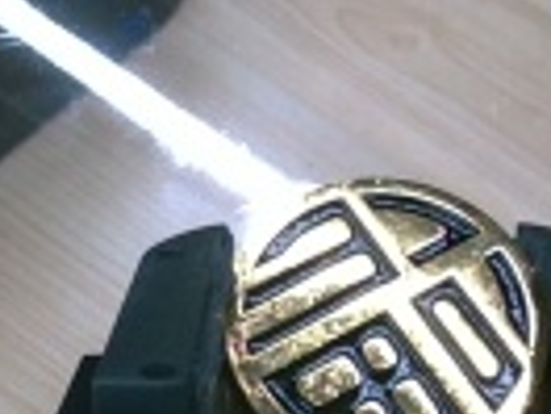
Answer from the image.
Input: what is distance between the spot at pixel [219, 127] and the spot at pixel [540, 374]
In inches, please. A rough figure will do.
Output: 7
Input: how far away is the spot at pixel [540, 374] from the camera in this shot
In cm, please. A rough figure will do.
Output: 9
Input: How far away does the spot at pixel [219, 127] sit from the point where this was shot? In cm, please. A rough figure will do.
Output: 27
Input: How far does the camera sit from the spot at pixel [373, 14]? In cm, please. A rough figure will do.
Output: 29
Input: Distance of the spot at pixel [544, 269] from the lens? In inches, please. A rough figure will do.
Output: 4
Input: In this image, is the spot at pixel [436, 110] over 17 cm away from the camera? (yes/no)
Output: Yes
